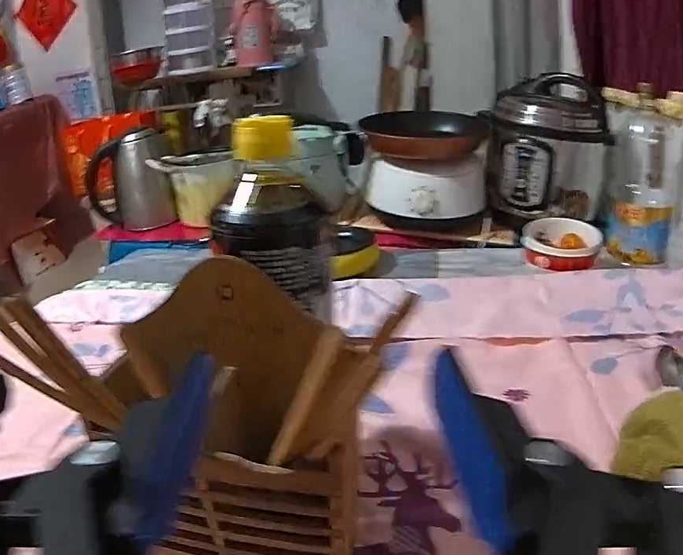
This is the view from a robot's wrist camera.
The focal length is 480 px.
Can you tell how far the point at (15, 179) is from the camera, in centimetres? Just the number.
159.2
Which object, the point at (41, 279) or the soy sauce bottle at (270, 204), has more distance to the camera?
point at (41, 279)
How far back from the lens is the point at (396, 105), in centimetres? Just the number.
225.8
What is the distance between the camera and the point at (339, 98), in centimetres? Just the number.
232.8
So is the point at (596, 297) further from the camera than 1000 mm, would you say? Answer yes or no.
no
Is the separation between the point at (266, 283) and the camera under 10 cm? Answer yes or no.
no
